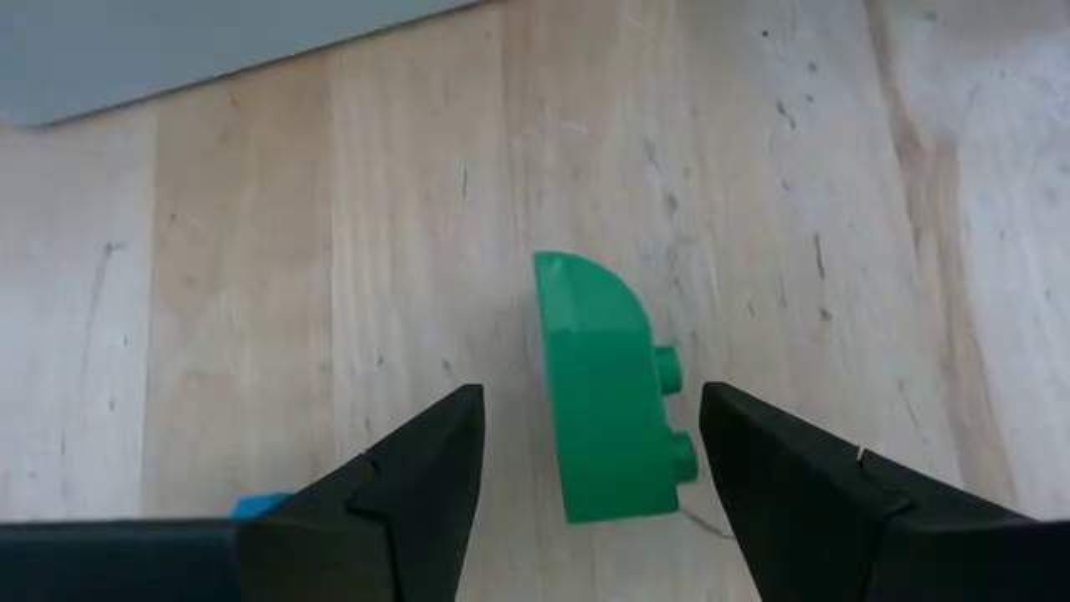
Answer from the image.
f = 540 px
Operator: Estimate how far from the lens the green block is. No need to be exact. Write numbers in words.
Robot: Ninety-seven millimetres
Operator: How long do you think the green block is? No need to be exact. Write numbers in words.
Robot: Forty-five millimetres
